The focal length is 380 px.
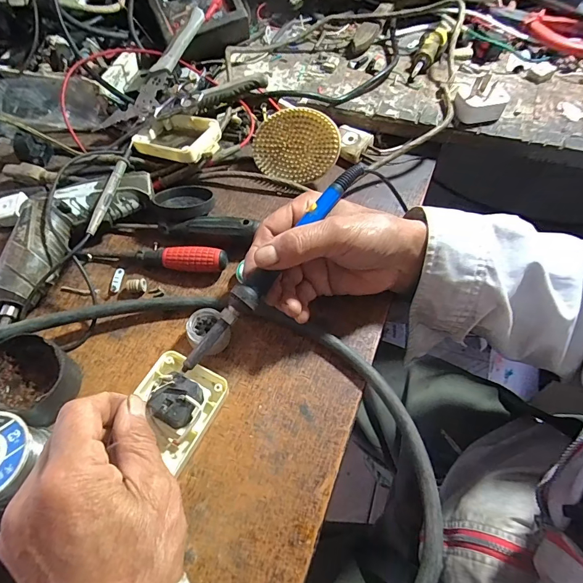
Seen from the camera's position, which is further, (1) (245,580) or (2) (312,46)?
(2) (312,46)

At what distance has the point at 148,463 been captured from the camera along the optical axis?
0.667 ft

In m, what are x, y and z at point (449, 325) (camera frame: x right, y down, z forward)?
(0.137, 0.030, 0.338)

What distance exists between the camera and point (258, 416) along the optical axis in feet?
0.93

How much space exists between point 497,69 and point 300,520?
0.55 metres

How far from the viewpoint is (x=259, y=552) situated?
23.8cm

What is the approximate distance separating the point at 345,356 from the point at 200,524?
156 millimetres

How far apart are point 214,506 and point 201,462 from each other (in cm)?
3.0

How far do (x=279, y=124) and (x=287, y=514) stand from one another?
360mm

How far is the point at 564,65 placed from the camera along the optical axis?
0.47 meters

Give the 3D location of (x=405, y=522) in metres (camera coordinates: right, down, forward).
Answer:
(0.145, 0.297, 0.495)

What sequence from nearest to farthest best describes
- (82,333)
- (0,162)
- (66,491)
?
(66,491)
(82,333)
(0,162)

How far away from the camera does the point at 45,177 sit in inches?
15.10

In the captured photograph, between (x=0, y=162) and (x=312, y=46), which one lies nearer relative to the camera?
(x=0, y=162)

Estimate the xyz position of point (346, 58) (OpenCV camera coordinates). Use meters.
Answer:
(0.070, -0.305, 0.499)

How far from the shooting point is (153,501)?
0.19 metres

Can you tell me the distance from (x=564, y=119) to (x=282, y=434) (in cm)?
43.8

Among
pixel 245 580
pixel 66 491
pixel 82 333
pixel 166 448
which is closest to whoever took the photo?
pixel 66 491

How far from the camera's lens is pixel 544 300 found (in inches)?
12.81

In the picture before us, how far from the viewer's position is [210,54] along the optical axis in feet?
1.61

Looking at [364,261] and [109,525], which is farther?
[364,261]

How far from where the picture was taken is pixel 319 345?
311 mm

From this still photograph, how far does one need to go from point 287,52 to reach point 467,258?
389 millimetres
